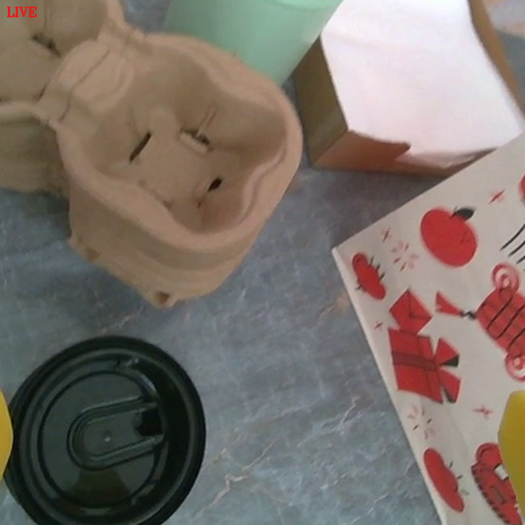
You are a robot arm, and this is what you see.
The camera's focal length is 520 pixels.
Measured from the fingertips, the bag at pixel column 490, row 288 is 238 mm away.
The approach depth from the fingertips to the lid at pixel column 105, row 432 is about 112 mm.
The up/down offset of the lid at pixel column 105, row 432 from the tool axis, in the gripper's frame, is 130 mm down.
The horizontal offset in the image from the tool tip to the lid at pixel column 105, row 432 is 72 mm to the left.
